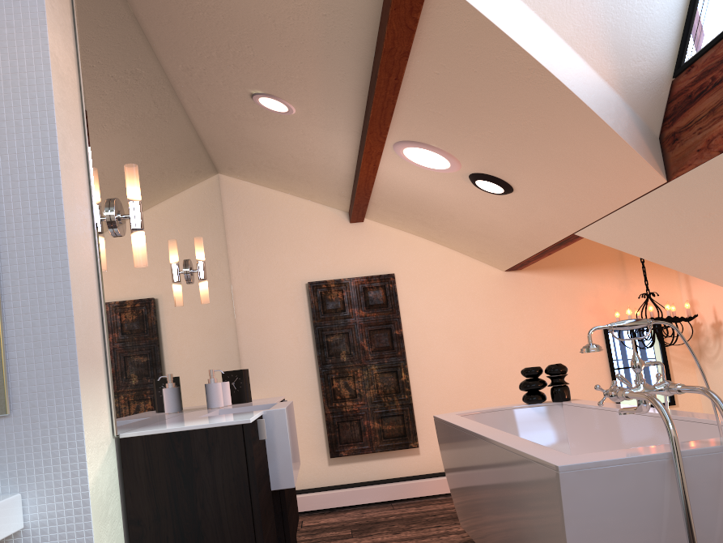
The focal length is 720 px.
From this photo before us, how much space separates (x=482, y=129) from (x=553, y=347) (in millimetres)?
2701

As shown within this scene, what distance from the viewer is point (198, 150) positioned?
4488mm

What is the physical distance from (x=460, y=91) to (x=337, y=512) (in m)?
3.12

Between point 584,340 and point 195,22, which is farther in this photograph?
point 584,340

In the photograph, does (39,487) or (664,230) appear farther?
(664,230)

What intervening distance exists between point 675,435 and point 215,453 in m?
1.23

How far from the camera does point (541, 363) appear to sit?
533cm

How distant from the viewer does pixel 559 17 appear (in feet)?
8.21

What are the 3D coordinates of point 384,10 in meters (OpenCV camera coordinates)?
(0.07, -0.85, 2.39)

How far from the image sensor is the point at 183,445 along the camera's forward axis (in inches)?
78.9

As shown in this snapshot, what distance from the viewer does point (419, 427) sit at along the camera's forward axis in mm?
5218

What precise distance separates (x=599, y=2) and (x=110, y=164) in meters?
1.74

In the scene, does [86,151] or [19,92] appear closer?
[19,92]

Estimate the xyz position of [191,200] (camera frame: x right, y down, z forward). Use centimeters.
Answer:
(-92, -38, 391)

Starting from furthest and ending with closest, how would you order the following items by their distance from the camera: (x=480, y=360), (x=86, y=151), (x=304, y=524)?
(x=480, y=360), (x=304, y=524), (x=86, y=151)

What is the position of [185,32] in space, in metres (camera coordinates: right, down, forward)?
(-0.75, -1.01, 3.12)

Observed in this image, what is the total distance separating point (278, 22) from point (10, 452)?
5.92ft

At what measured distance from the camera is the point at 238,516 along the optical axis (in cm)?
199

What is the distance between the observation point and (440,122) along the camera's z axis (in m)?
3.19

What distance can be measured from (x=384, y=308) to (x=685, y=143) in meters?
2.85

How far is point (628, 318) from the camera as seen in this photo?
4.93 meters

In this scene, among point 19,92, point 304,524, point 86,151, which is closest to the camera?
point 19,92

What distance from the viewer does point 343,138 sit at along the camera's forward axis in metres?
3.81
